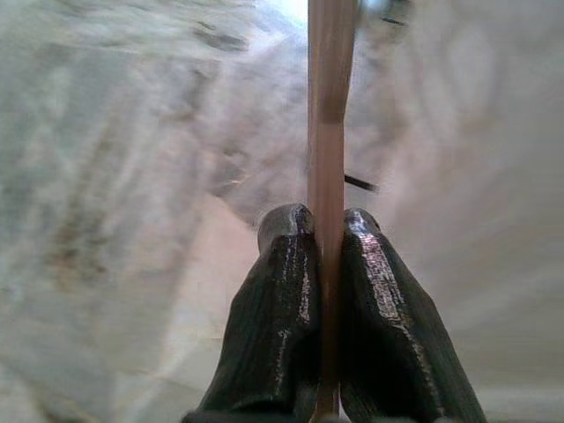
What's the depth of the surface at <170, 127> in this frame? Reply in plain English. Roughly 951 mm.
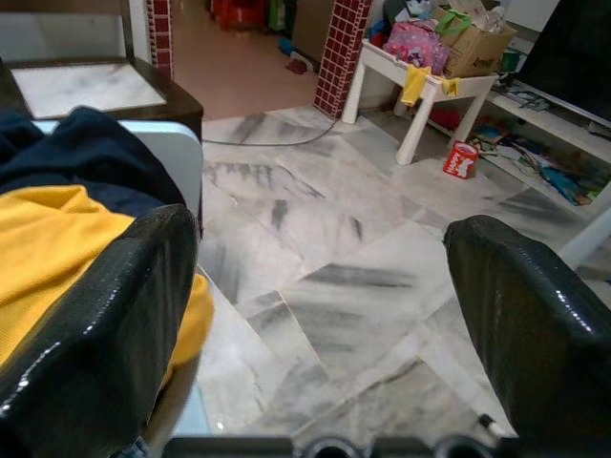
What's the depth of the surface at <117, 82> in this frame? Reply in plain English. Roughly 986 mm.
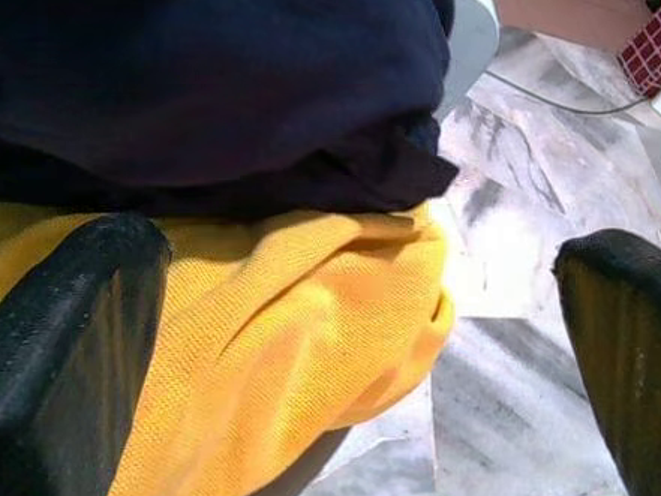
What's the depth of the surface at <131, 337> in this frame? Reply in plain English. Roughly 85 mm.
